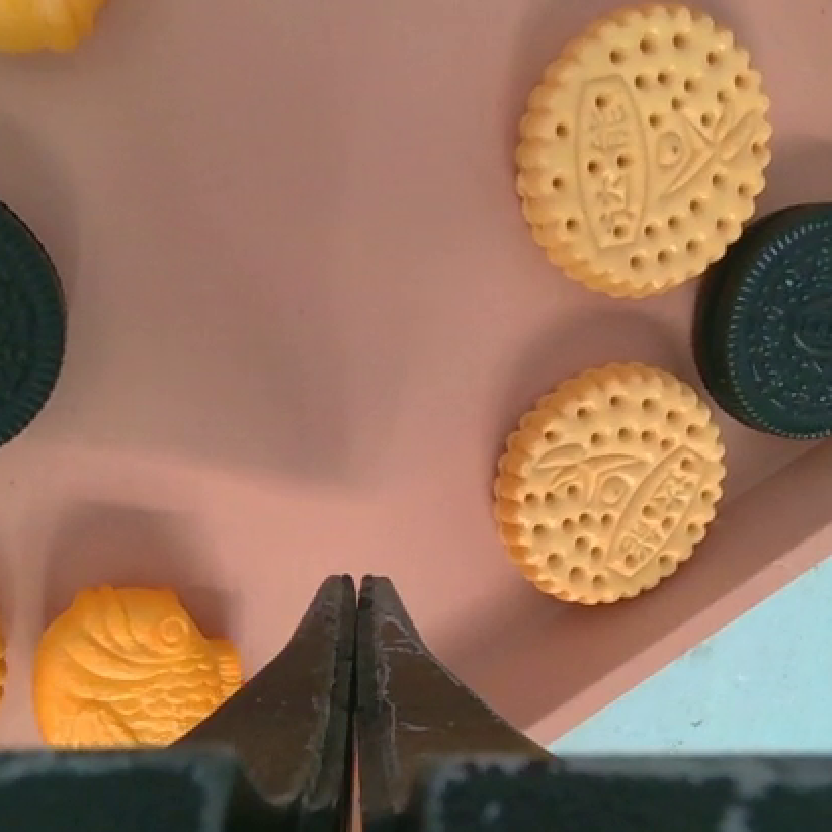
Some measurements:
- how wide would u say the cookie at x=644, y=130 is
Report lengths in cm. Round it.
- Roughly 5 cm.
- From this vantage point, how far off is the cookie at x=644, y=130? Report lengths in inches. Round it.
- 6 in.
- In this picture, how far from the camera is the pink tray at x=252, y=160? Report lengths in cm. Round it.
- Somewhere near 14 cm.
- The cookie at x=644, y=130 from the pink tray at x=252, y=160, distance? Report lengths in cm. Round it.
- Looks like 7 cm.
